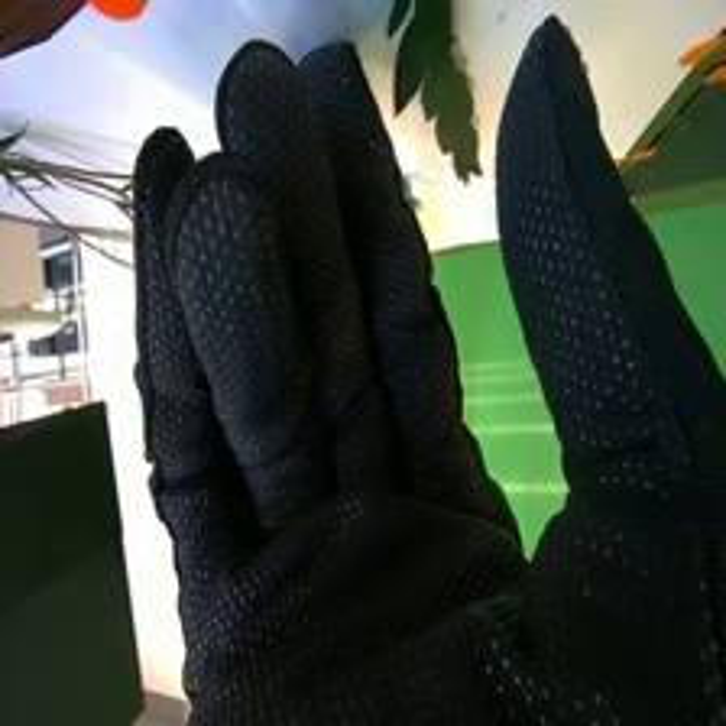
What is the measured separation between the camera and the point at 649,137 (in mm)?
205

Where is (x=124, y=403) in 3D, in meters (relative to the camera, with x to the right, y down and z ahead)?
(-1.780, 0.178, 2.678)

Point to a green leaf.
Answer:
(435, 72)

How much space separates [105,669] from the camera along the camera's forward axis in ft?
2.107

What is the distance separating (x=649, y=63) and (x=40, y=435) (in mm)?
783

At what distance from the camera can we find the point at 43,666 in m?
0.570

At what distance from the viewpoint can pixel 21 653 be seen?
0.548 m

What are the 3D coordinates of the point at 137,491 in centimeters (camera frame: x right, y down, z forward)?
(-167.6, 53.9, 266.5)

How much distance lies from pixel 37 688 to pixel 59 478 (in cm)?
17.9

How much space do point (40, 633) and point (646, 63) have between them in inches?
31.90

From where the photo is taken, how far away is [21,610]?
551mm

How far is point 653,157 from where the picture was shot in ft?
0.762

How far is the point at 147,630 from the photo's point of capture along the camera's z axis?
8.790ft

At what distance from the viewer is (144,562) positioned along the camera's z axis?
266.7 cm
